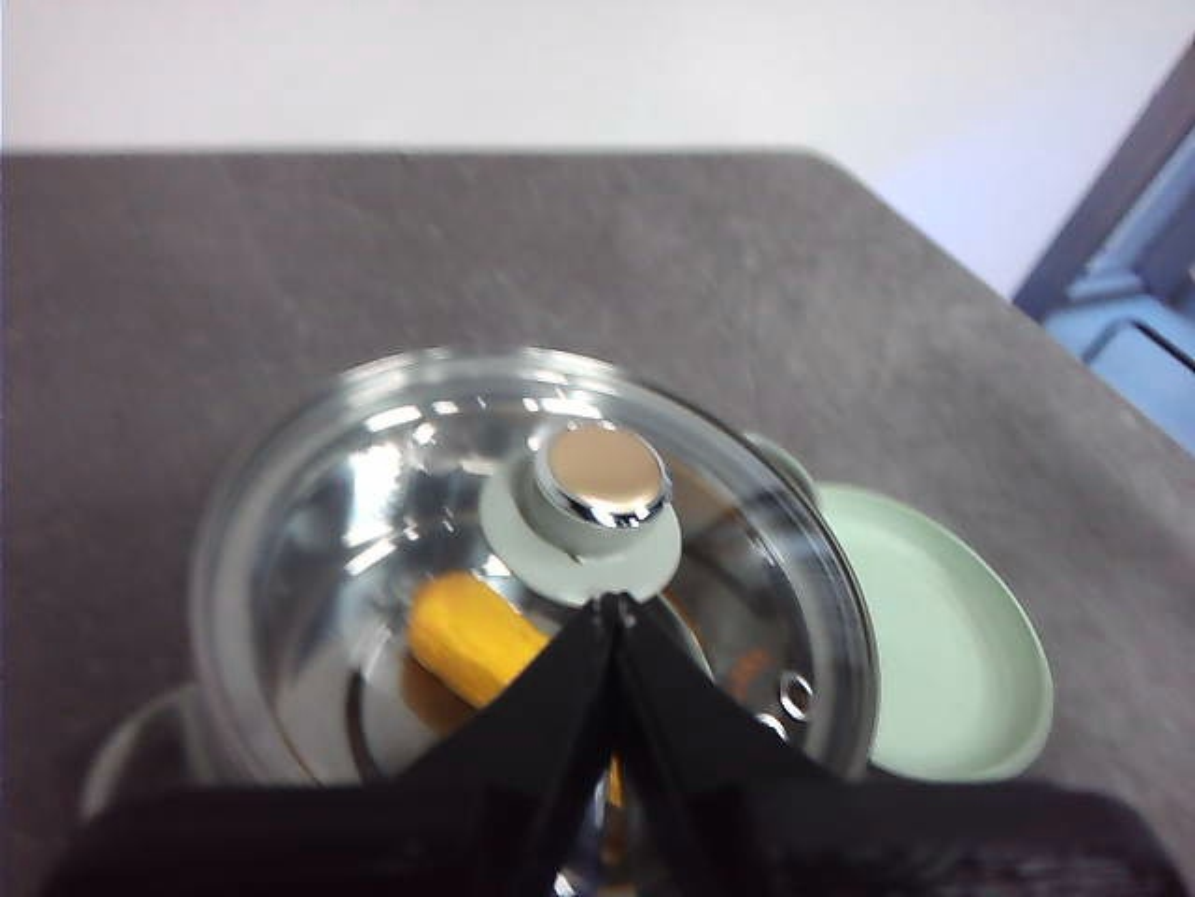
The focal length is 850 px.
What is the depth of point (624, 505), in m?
0.266
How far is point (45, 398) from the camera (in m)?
0.474
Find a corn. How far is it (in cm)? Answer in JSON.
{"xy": [477, 638], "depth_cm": 30.6}
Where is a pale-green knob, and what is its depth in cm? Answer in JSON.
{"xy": [594, 490], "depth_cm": 26.7}
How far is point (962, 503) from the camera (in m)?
0.630
